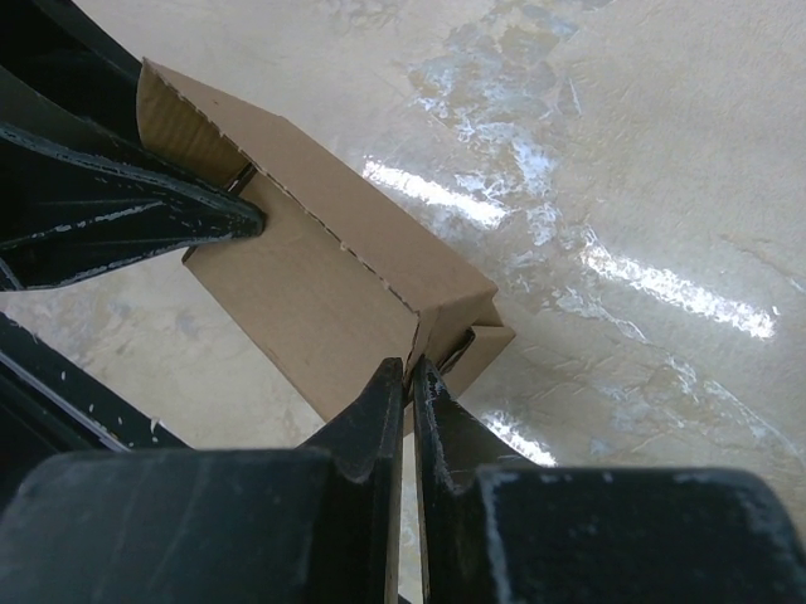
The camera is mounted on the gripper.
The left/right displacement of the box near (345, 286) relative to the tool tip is 2.2 cm left.
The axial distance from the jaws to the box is 3.4 cm.
